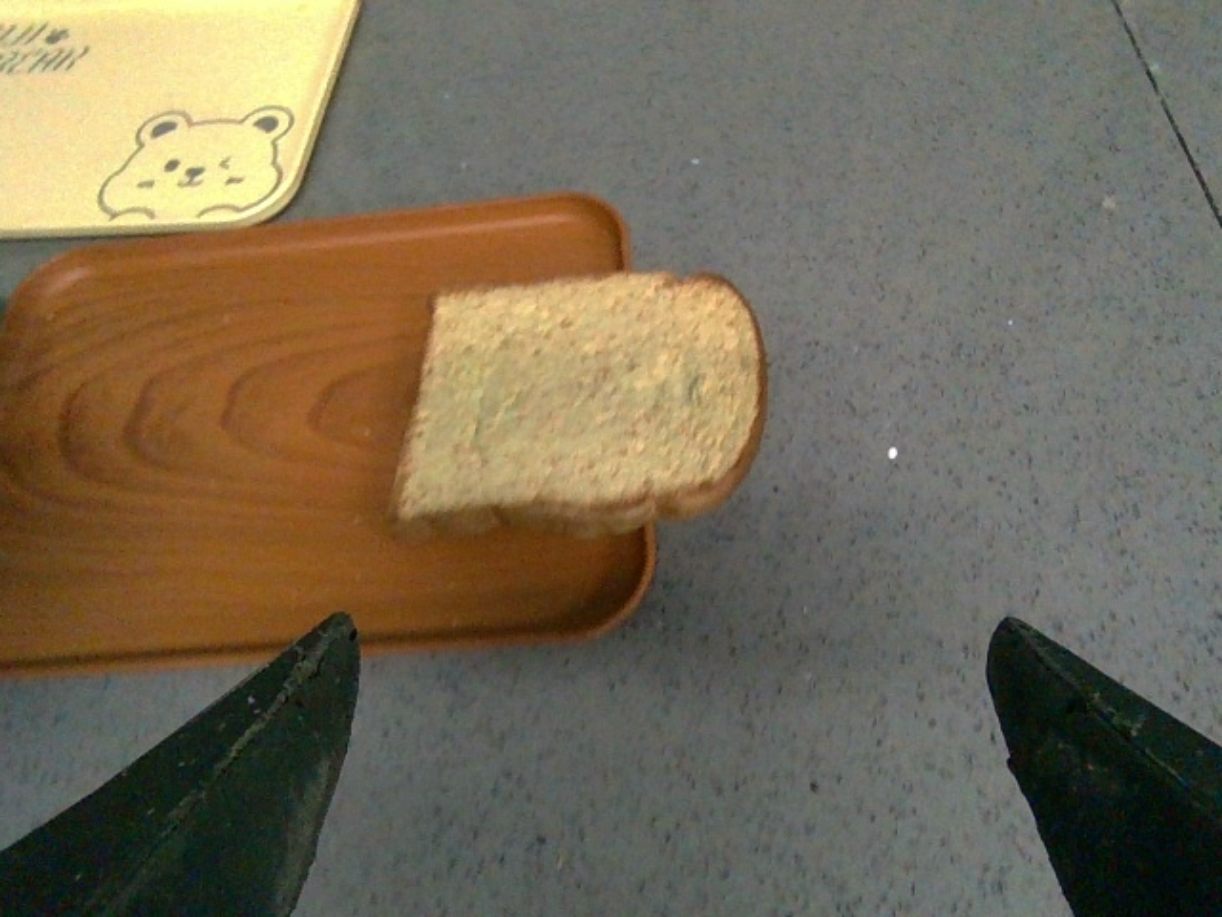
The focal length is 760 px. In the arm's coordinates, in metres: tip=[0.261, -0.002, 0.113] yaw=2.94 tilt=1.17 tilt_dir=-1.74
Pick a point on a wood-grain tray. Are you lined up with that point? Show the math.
Wood-grain tray: at (210, 390)
Spot straight below the gripper: (668, 867)
Gap right in the picture ≈ -0.206 m
Gap up in the picture ≈ 0.193 m
Picture right, in the arm's axes = (cos(yaw), sin(yaw)) = (cos(2.94), sin(2.94)) = (-0.980, 0.200)
Picture up, in the arm's axes = (-sin(yaw), cos(yaw)) = (-0.200, -0.980)
Move = gap right × picture right + gap up × picture up = -0.206 × (-0.980, 0.200) + 0.193 × (-0.200, -0.980) = (0.163, -0.230) m
Goal = tip + move = (0.261, -0.002) + (0.163, -0.230) = (0.424, -0.232) m
Distance to move = √(0.163² + (-0.230)²) = 0.282 m
Lined up (within 0.02 m)? 0.282 ≥ 0.02, so no
